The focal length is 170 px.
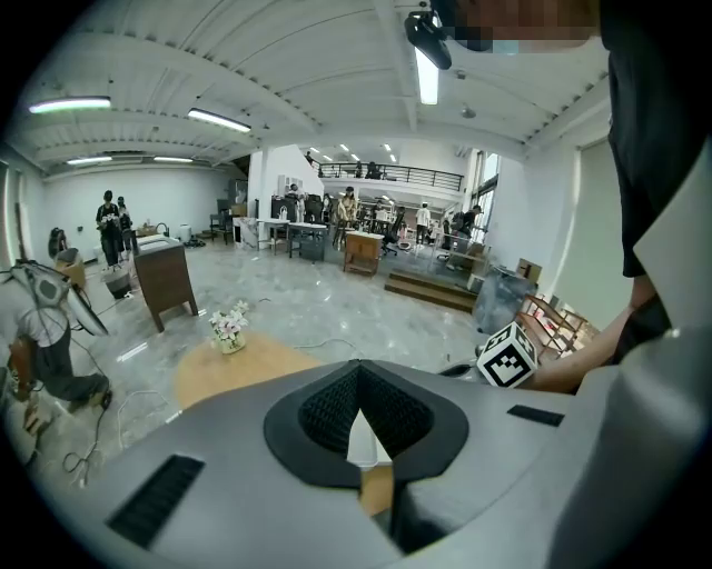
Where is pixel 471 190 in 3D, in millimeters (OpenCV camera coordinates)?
(3557, -2750, 4235)

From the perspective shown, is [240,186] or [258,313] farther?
[240,186]

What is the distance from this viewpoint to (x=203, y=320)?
136.1cm

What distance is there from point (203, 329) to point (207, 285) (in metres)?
1.123

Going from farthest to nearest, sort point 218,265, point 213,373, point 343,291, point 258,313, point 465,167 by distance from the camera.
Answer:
point 465,167, point 218,265, point 343,291, point 258,313, point 213,373

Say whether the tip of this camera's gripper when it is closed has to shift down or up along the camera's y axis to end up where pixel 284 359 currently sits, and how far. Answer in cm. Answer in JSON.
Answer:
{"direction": "down", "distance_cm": 31.8}

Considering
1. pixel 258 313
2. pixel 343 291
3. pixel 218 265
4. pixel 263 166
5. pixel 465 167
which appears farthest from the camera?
pixel 465 167

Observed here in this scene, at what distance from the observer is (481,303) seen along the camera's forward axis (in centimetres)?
208.2

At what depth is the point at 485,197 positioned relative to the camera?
3.977 metres

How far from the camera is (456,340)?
165.8cm

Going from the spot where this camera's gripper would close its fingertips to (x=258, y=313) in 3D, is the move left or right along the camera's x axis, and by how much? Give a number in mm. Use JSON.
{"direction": "left", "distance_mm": 1078}

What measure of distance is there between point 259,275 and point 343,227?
7.237 ft

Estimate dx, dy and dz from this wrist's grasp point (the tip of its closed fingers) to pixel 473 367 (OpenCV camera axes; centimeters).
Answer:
(19.4, 9.9, 12.5)

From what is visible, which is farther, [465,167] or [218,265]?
[465,167]

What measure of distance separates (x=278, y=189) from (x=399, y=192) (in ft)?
12.874

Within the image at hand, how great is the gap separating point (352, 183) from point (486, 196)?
14.164 ft

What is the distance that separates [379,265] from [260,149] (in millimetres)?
4406

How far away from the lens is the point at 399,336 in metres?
1.662

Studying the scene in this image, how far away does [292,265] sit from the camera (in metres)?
3.257

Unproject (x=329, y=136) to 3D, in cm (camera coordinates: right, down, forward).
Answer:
(-55.1, -300.1, 285.4)

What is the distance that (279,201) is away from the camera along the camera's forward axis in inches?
151.64

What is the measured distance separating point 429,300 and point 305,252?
9.503 ft

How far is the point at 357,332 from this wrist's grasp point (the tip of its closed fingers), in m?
1.614

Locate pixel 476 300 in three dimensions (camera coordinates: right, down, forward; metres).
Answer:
(1.868, 0.335, 2.263)

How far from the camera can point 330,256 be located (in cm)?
413.0

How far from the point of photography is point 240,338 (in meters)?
0.688

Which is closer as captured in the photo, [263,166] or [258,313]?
[258,313]
